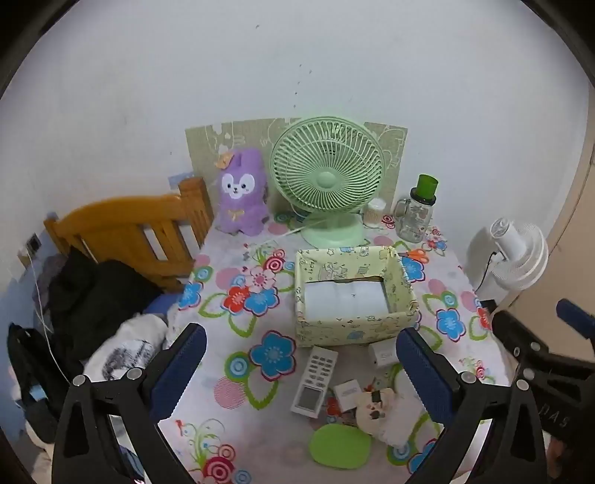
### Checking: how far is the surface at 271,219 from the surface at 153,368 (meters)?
Roughly 0.609 m

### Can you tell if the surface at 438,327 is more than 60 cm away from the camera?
No

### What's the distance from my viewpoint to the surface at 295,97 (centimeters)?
Roughly 44.8 cm

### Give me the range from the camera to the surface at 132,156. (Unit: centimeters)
Roughly 50.5 cm

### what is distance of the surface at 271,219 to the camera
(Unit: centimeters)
Roughly 65.5 cm

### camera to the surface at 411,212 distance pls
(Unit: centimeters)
Roughly 52.9 cm

